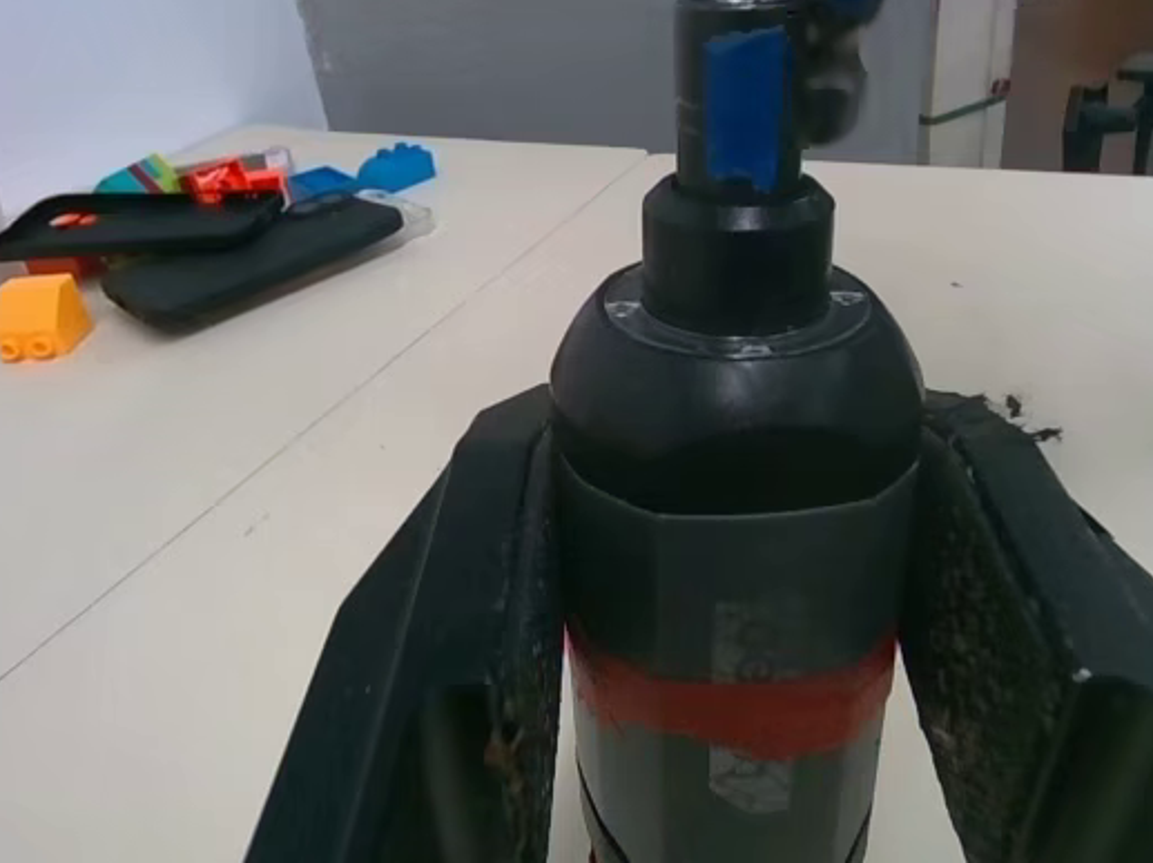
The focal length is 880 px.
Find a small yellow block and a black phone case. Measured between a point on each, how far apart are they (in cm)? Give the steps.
Small yellow block: at (43, 322), depth ≈ 43.2 cm
Black phone case: at (201, 288), depth ≈ 45.2 cm
Difference in the image plane ≈ 7.2 cm
Depth difference = 45.2 − 43.2 = 2.0 cm
Straight-line distance = √(difference in the image plane² + depth difference²) = √(7.2² + 2.0²) = 7.5 cm
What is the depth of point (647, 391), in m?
0.07
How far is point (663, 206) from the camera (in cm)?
7.3
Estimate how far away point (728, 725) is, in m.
0.08
